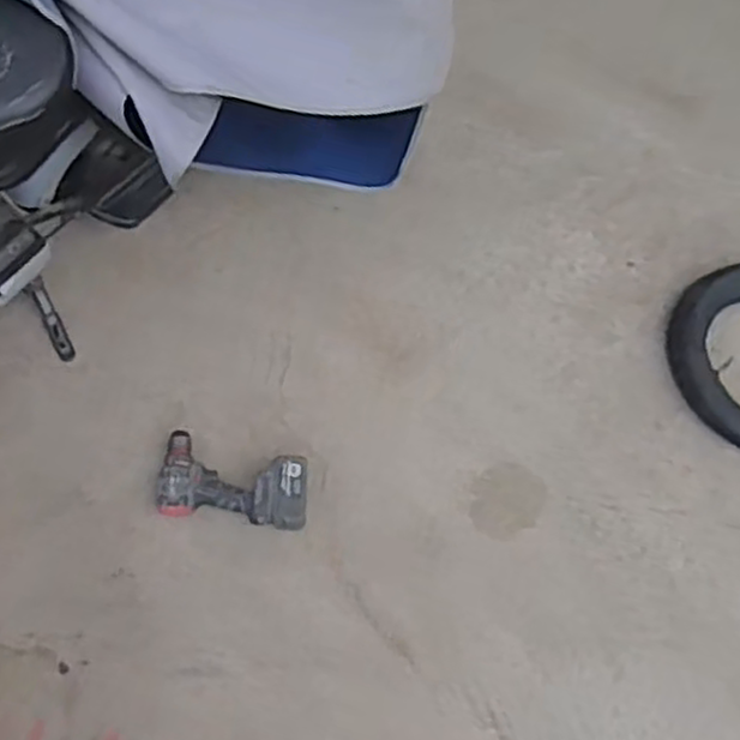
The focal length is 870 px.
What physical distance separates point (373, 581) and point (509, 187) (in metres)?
0.773

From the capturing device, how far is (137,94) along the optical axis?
0.997m

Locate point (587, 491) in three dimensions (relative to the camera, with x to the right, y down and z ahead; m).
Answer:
(0.348, 0.196, 1.503)

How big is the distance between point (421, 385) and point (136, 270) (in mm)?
535

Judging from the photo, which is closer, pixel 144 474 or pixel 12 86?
pixel 12 86

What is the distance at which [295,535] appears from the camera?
4.542ft

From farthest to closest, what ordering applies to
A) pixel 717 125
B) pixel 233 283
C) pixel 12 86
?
pixel 717 125 > pixel 233 283 > pixel 12 86

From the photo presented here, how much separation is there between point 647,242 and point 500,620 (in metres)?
0.727

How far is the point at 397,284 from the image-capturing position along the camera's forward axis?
5.196 ft

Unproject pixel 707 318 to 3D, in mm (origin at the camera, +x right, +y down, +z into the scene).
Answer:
(554, -90, 1547)

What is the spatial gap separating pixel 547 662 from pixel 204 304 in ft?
2.639

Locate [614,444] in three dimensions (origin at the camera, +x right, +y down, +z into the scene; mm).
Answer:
(396, 120, 1519)

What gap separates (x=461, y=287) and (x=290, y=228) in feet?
1.070

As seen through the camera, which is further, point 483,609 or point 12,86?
point 483,609

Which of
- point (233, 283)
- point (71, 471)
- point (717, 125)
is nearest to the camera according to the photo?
point (71, 471)

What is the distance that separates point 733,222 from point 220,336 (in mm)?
949

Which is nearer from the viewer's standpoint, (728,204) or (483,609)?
(483,609)

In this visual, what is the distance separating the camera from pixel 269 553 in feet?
4.507

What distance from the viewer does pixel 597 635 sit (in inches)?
56.61

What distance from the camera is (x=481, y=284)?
5.236 ft

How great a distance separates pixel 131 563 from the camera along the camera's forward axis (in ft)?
4.416

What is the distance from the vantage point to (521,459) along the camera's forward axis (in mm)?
1490

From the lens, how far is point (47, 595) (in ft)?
4.357
